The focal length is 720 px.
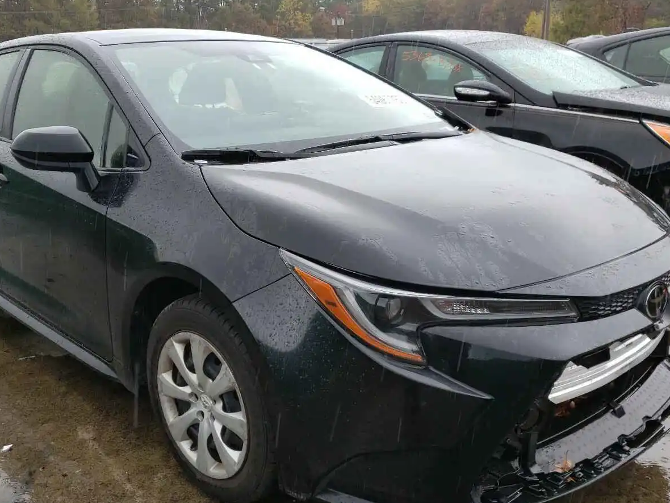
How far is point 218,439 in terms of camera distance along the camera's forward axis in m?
2.32

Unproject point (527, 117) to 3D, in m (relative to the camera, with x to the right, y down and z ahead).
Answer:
(1.30, -0.91, 4.99)

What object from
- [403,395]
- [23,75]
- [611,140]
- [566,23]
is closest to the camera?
[403,395]

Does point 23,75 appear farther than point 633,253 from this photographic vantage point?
Yes

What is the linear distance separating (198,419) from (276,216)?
77 centimetres

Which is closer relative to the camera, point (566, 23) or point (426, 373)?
point (426, 373)

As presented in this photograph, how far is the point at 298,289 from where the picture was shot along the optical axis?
200cm

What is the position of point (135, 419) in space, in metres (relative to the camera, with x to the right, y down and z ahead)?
(-0.86, 0.72, 3.05)

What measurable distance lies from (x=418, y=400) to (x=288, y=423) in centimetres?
40

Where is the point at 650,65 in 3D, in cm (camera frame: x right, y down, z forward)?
(311, -183, 734)

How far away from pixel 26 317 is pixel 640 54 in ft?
21.2

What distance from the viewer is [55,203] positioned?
9.45ft

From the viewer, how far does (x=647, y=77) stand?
7.31m

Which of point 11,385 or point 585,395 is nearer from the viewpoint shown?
point 585,395

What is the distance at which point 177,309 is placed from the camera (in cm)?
233

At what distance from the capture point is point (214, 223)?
2.26 m

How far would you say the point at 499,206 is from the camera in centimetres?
229

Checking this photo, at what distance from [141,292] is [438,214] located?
42.0 inches

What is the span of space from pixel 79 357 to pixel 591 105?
362cm

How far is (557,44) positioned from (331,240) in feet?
15.3

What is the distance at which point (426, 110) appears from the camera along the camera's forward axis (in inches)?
137

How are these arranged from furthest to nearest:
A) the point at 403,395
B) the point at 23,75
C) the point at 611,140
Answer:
the point at 611,140
the point at 23,75
the point at 403,395

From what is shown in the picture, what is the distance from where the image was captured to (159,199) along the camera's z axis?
2.45 m
